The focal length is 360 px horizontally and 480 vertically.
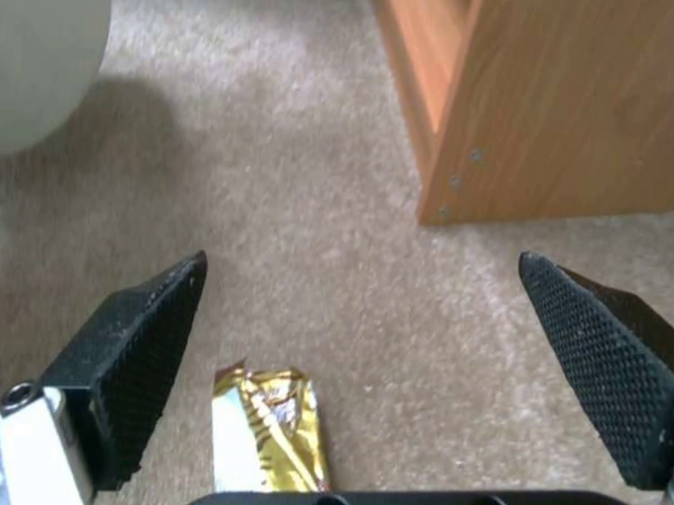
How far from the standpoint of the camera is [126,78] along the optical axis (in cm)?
54.9

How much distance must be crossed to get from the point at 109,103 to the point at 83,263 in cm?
21.7

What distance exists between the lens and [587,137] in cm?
40.7

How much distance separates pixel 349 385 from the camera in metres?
0.36

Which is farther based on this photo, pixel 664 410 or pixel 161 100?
pixel 161 100

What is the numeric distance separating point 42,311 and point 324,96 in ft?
1.41

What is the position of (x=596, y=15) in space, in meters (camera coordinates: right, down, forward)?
(0.226, -0.155, 0.313)

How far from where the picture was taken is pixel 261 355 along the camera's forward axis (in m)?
0.36

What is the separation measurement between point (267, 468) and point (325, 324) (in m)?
0.13

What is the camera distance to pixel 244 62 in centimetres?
59.3

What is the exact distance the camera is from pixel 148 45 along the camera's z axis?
0.58 m

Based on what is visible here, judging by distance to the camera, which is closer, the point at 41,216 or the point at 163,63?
the point at 41,216

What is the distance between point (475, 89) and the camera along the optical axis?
0.32 metres

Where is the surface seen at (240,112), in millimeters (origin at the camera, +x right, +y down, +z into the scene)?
(-148, -161, 547)

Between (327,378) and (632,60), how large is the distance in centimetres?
37.9

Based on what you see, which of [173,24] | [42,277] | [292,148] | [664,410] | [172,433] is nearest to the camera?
[664,410]

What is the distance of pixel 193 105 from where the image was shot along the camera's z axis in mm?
542

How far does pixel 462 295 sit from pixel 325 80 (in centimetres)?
35.1

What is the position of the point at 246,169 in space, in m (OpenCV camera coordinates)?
(-0.126, -0.087, 0.496)

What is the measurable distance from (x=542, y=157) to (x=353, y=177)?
232 millimetres

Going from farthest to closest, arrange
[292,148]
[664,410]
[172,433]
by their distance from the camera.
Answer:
[292,148]
[172,433]
[664,410]

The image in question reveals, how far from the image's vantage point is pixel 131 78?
551mm

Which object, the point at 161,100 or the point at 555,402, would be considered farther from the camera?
the point at 161,100
